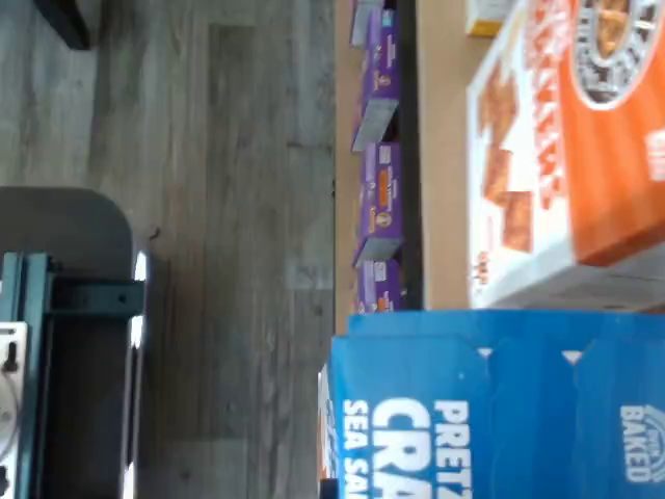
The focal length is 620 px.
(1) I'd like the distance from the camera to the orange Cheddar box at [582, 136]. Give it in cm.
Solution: 21.7 centimetres.
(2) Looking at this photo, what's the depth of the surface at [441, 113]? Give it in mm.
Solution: 379 millimetres.
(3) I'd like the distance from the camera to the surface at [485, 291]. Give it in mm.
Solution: 324 millimetres.
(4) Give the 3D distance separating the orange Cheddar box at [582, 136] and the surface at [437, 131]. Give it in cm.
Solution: 16.5 centimetres.
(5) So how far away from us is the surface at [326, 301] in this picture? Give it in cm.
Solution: 108.4 centimetres.
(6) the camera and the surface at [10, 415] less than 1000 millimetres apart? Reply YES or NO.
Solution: YES.
